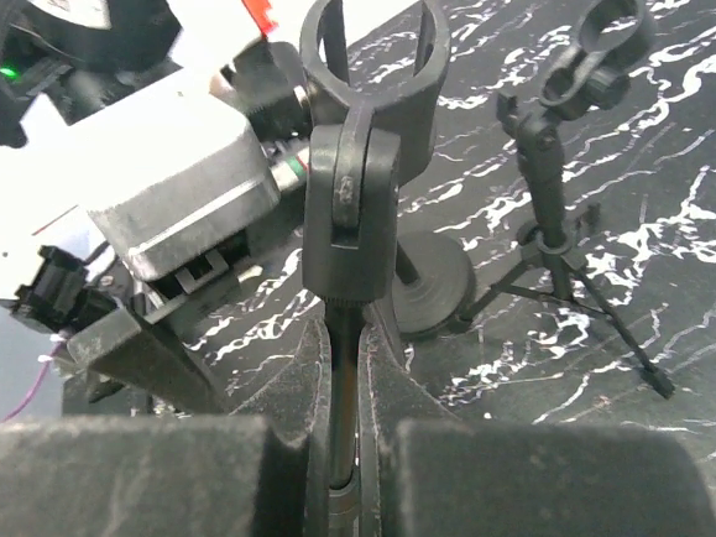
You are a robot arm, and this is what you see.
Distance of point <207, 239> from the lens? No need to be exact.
About 13 cm from the camera.
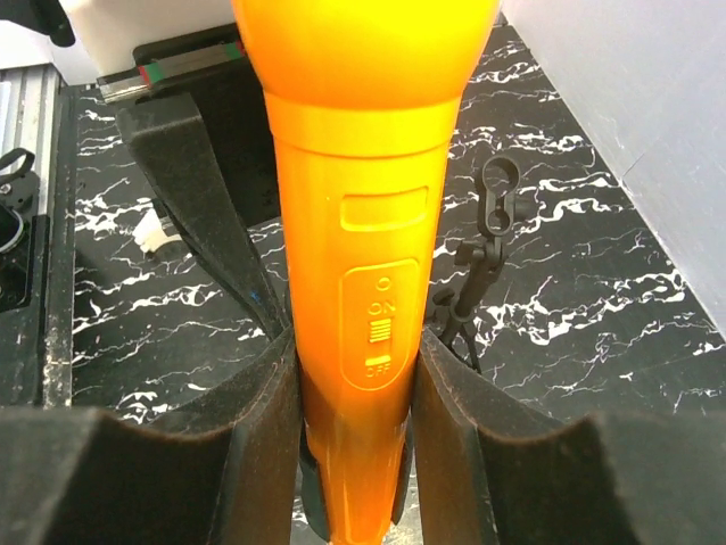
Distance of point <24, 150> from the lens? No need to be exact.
About 56 cm from the camera.
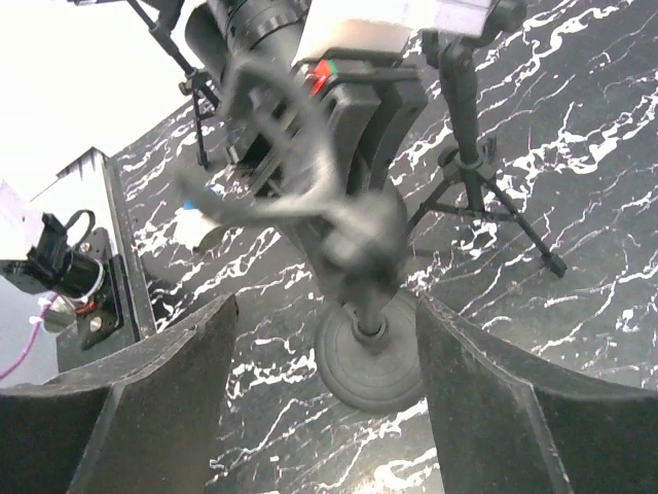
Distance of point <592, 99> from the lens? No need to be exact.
About 42 cm from the camera.
